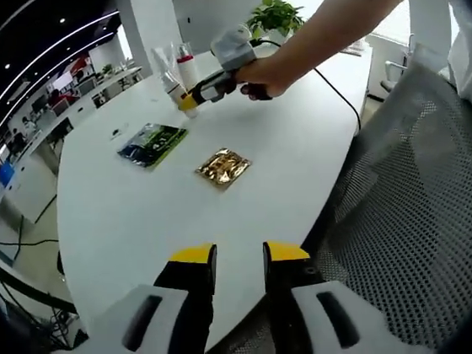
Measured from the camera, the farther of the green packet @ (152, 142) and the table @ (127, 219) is the green packet.
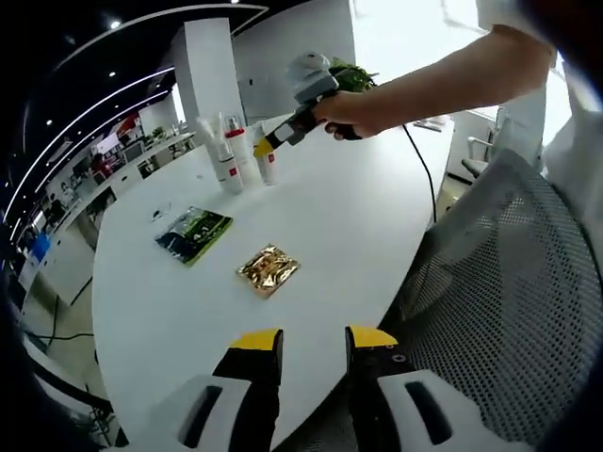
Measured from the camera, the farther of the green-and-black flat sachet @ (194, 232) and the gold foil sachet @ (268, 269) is the green-and-black flat sachet.
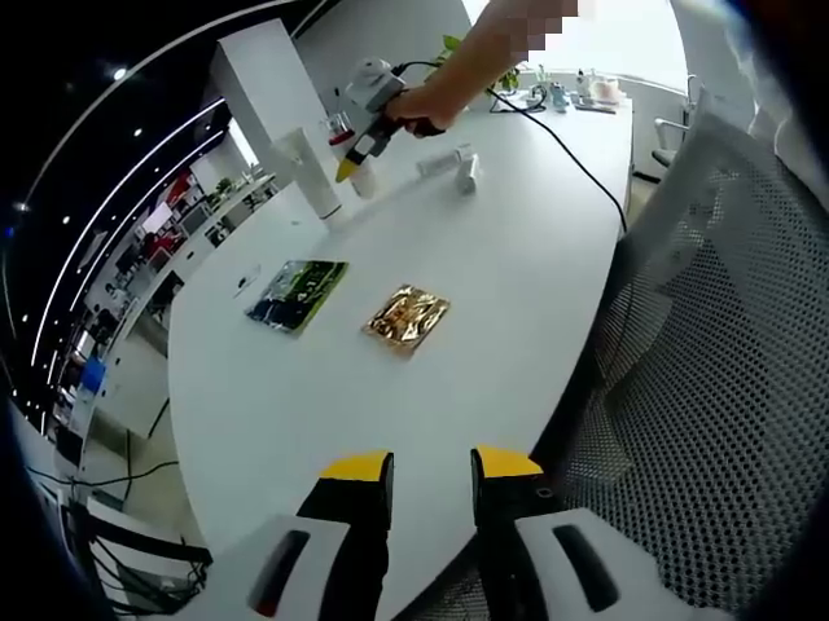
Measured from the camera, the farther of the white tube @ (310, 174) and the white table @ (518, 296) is the white tube.
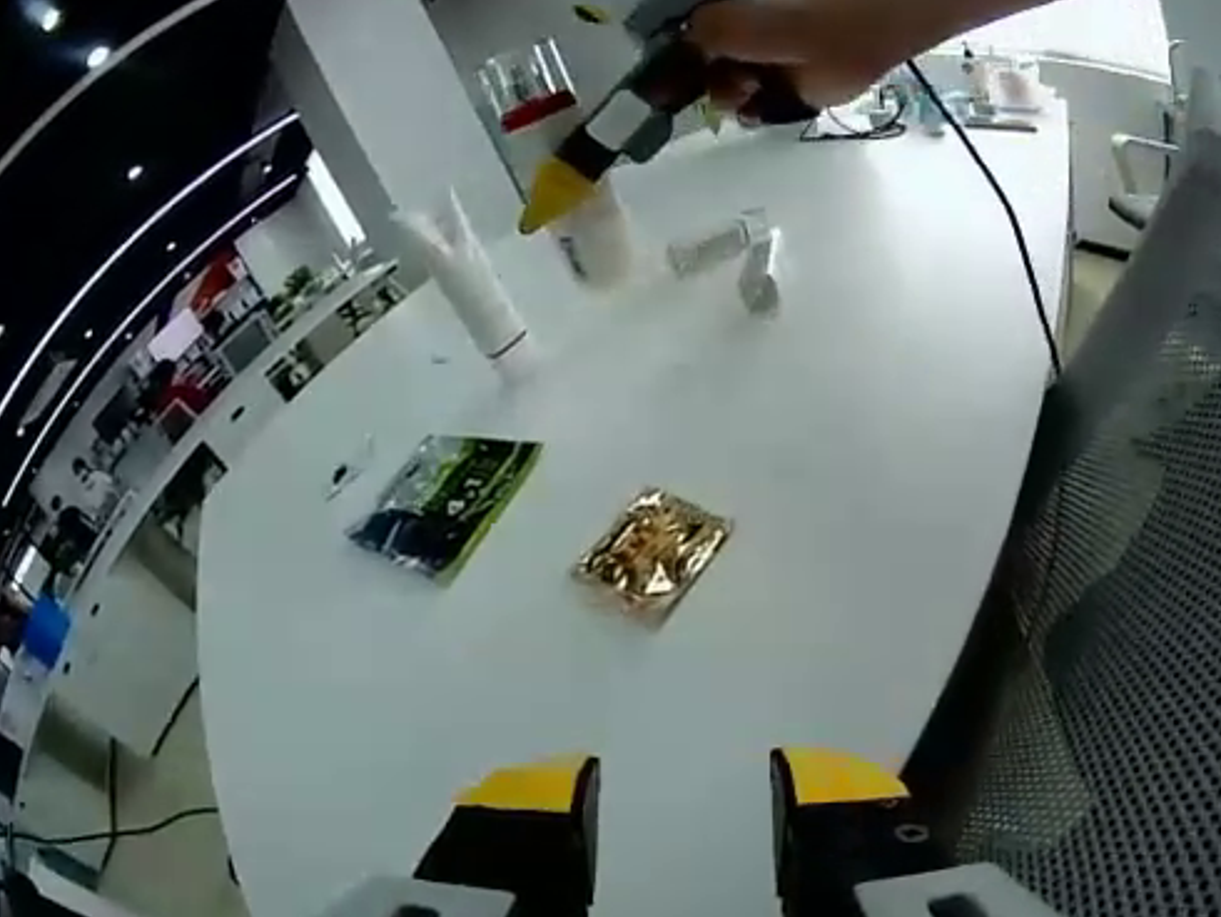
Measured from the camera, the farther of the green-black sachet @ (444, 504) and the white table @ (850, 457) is the green-black sachet.
